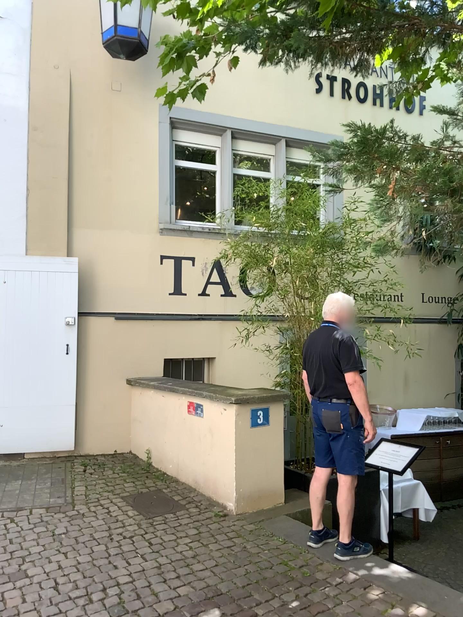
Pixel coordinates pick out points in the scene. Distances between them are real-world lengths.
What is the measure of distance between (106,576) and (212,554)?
69cm

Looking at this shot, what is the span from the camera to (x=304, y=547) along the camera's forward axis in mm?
3529

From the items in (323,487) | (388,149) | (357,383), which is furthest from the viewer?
(323,487)

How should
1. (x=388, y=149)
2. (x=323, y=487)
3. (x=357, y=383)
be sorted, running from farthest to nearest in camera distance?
1. (x=323, y=487)
2. (x=357, y=383)
3. (x=388, y=149)

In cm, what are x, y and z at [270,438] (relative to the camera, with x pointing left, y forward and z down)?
(-32, 441, 113)

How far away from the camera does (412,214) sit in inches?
96.8

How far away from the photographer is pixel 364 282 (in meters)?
4.92

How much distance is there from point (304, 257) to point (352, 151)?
2545mm

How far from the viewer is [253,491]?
14.1ft

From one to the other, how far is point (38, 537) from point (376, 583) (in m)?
2.31

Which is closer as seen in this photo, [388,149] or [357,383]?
[388,149]

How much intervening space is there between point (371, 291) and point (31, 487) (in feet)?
11.9

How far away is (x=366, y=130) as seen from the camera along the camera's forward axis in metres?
2.20

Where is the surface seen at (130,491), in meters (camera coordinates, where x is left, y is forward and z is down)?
(0.91, 4.58, 1.65)

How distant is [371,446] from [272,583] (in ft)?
3.56

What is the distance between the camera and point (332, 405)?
3.42 meters

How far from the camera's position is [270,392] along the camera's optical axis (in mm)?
4496

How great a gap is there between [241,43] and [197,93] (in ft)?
2.09

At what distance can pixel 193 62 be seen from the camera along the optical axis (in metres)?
4.39

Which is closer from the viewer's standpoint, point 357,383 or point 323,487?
point 357,383

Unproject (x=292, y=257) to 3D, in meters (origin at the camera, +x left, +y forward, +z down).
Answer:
(-0.57, 4.92, -0.47)

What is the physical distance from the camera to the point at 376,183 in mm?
2389
